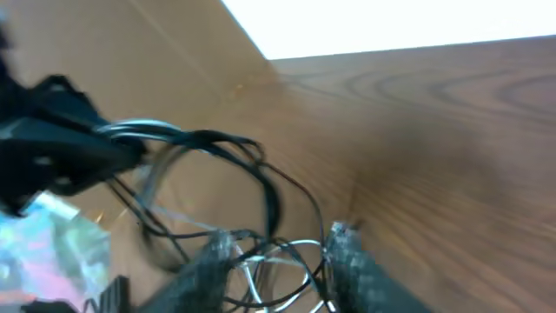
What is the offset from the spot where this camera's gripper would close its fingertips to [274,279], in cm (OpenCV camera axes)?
(0.0, -0.6, -3.0)

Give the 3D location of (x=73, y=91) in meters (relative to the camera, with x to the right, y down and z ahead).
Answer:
(-0.166, -0.052, 0.229)

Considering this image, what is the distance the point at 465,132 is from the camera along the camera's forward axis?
0.351m

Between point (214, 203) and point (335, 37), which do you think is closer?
point (214, 203)

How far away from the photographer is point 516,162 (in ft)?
0.955

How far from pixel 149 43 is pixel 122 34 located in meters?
0.074

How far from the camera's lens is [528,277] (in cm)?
22.9

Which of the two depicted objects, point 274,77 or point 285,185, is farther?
point 274,77

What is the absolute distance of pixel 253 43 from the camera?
3.321 ft

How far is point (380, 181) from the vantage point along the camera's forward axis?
383 millimetres

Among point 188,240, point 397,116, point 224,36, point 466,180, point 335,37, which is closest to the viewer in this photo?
point 466,180

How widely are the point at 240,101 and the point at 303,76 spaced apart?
264mm

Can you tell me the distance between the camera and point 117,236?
0.829 metres

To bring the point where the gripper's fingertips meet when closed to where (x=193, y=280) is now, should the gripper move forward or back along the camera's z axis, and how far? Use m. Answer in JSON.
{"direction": "back", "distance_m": 0.023}

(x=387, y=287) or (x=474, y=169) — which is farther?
(x=474, y=169)

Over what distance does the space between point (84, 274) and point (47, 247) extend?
14.9 cm

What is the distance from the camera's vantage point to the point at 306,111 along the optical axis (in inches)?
24.62

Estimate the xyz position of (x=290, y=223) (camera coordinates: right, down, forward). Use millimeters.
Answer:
(23, 106, 434)

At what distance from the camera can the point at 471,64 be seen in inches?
16.40

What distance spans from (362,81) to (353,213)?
30.6cm

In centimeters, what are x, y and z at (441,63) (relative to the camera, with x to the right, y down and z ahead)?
(27.2, -15.0, 45.8)

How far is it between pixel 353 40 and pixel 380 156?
35.0cm

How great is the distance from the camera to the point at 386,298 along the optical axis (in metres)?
0.064

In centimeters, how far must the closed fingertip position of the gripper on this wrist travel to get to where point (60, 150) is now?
17.2

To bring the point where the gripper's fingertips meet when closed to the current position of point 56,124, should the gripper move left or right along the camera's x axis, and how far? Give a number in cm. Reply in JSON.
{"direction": "left", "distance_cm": 15.2}

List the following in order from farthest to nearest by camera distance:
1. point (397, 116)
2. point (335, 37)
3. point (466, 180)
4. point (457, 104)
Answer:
point (335, 37) → point (397, 116) → point (457, 104) → point (466, 180)

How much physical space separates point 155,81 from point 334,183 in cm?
71.4
